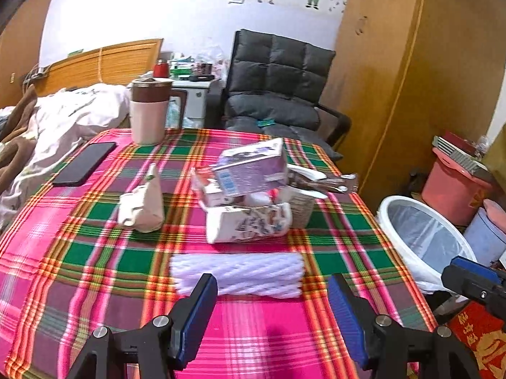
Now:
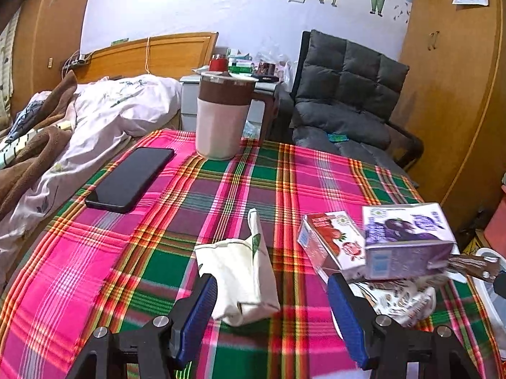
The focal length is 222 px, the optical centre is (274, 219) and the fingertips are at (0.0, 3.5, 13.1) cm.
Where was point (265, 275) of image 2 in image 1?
[152, 195]
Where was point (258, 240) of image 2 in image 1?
[151, 178]
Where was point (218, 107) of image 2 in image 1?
[144, 106]
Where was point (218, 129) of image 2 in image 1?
[145, 123]
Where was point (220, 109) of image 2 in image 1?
[145, 107]
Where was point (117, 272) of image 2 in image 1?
[71, 217]
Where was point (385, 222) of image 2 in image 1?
[233, 155]
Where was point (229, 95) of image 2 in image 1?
[152, 95]
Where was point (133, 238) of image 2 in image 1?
[83, 198]
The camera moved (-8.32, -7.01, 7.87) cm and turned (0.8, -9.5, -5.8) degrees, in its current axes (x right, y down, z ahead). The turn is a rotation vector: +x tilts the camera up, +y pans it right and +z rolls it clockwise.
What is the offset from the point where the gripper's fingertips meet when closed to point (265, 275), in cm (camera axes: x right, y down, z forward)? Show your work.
In image 1: (152, 195)
Lens distortion: too large to triangulate
Depth by eye ≈ 14.6 cm
Right of the camera = (x - centre x) * depth / focal length = (265 - 274) * 14.6 / 222 = -0.6 cm
Down from the camera = (y - centre y) * depth / focal length = (275 - 219) * 14.6 / 222 = 3.7 cm
Offset = (right, down, depth) - fingertips = (-0.6, 3.7, 14.6) - (0.0, 3.5, 13.1) = (-0.6, 0.2, 1.5) cm
Between the fingers? maybe
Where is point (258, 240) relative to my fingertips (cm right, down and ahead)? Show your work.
In image 1: (151, 178)
Lens distortion: too large to triangulate
Depth by eye ≈ 15.9 cm
Right of the camera = (x - centre x) * depth / focal length = (258 - 274) * 15.9 / 222 = -1.1 cm
Down from the camera = (y - centre y) * depth / focal length = (240 - 219) * 15.9 / 222 = 1.5 cm
Offset = (right, down, depth) - fingertips = (-1.1, 1.5, 15.9) - (0.0, 3.5, 13.1) = (-1.1, -2.0, 2.8) cm
Between the fingers? no
